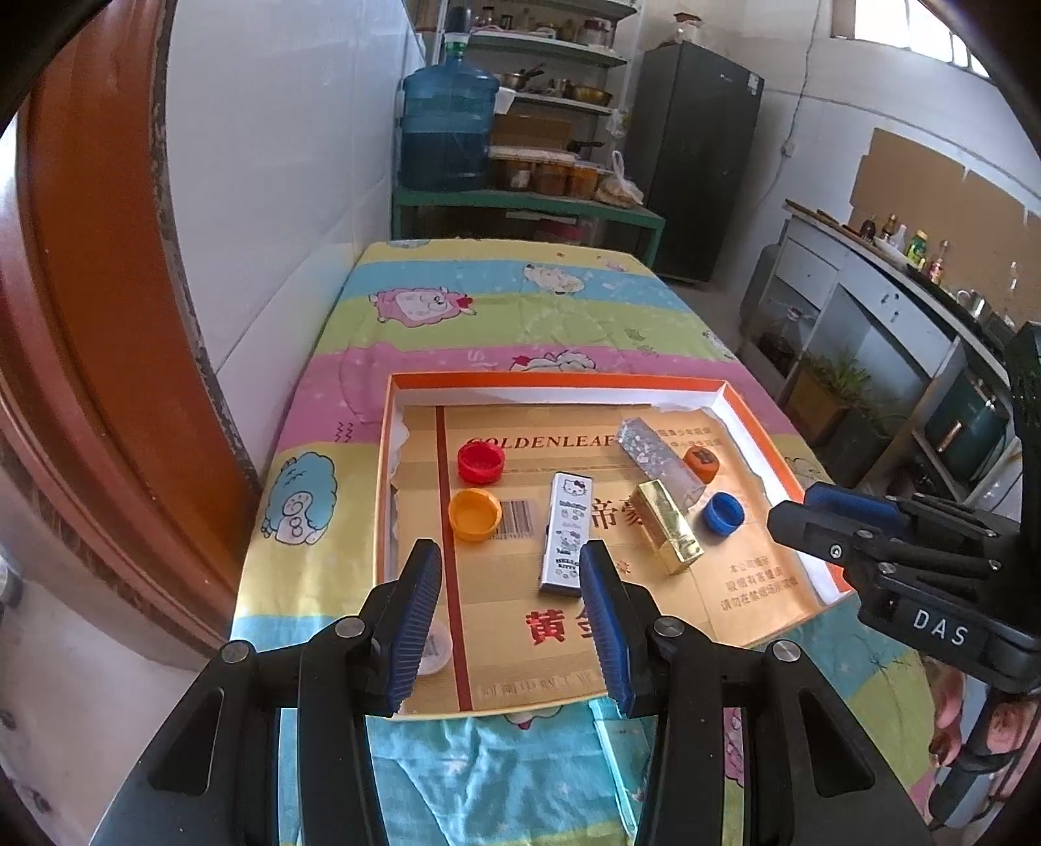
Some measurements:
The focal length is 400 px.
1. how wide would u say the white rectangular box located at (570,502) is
2.4 cm.
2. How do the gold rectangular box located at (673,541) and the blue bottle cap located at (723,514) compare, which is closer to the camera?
The gold rectangular box.
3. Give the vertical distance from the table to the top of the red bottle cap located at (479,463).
1.9 cm.
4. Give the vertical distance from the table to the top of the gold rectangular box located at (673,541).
2.1 cm.
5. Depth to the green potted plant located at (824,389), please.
107.2 cm.
